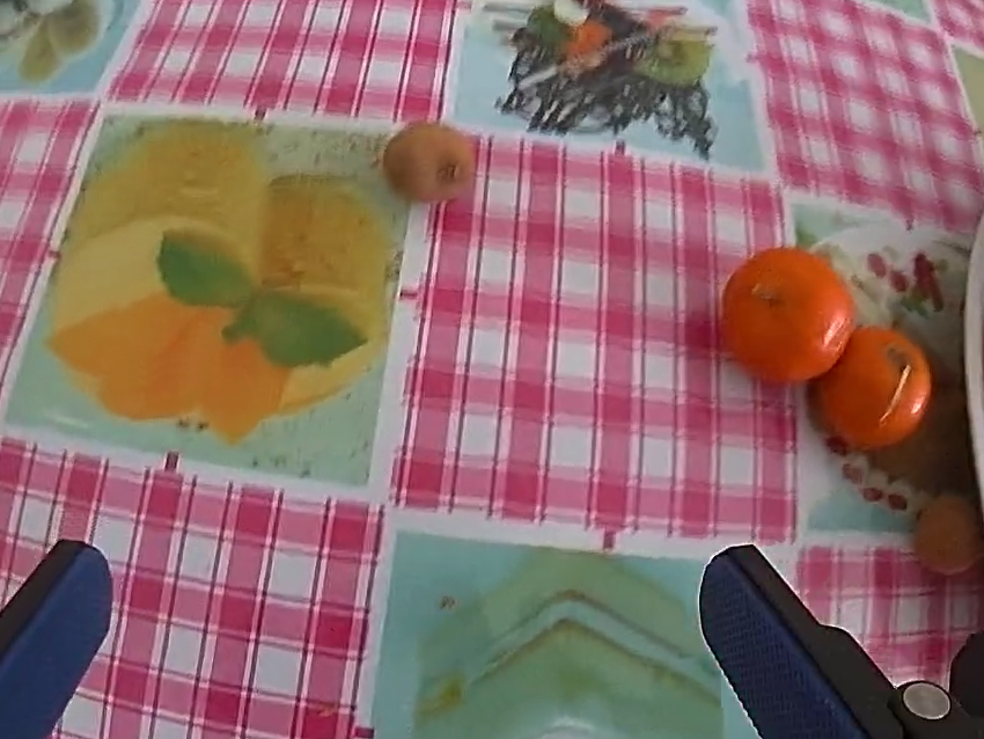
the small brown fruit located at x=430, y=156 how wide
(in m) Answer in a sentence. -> For the small brown fruit located at x=430, y=156, the width is 0.028 m.
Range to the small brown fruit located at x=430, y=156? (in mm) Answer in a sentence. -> From where the picture was taken, the small brown fruit located at x=430, y=156 is about 200 mm away.
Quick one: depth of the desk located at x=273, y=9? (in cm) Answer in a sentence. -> In camera coordinates, the desk located at x=273, y=9 has a depth of 25.1 cm.
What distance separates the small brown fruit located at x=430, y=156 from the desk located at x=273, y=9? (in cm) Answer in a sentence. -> The desk located at x=273, y=9 lies at a distance from the small brown fruit located at x=430, y=156 of about 10.7 cm.
